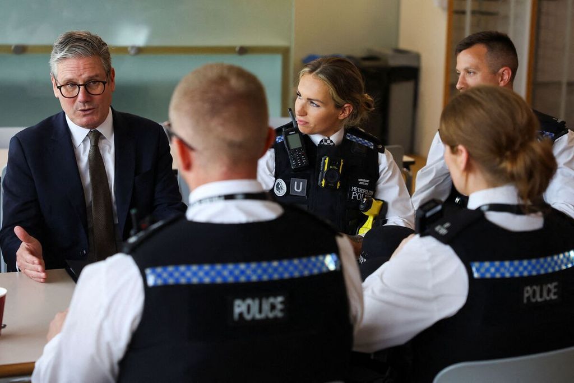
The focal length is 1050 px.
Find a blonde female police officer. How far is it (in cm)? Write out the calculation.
Pixel: (333, 145)
Endpoints: (309, 64), (355, 248)
Apparent size = √((355 − 309)² + (248 − 64)²) = 190 px
Actual size ≈ 57.1 cm
Depth = focal length × actual size ÷ apparent size = 1050 × 57.1 ÷ 190 = 315.6 cm
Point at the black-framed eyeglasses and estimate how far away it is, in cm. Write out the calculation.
Pixel: (75, 88)
Endpoints: (58, 90), (105, 86)
Apparent size = √((105 − 58)² + (90 − 86)²) = 47 px
Actual size ≈ 12.9 cm
Depth = focal length × actual size ÷ apparent size = 1050 × 12.9 ÷ 47 = 288.2 cm
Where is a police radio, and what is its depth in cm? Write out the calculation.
Pixel: (295, 144)
Endpoints: (288, 109), (300, 168)
Apparent size = √((300 − 288)² + (168 − 109)²) = 60 px
Actual size ≈ 18.0 cm
Depth = focal length × actual size ÷ apparent size = 1050 × 18.0 ÷ 60 = 315.0 cm
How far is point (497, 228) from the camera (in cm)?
214.5
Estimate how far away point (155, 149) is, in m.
3.013
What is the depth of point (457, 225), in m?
2.136
